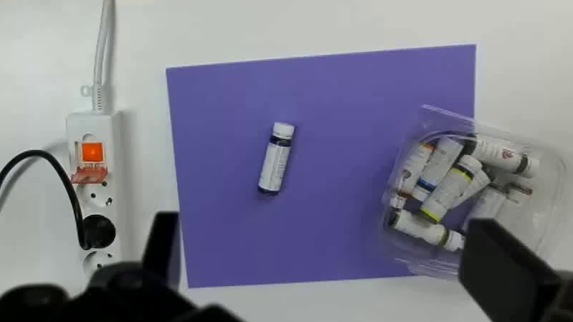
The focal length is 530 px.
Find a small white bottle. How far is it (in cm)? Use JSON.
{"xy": [275, 159], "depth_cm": 56.2}
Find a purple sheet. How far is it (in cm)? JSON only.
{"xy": [224, 129], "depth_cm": 57.7}
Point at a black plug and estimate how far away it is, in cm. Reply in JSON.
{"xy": [97, 231], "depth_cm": 56.4}
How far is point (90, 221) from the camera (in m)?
0.563
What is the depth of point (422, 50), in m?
0.551
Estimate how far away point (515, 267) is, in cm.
13.1
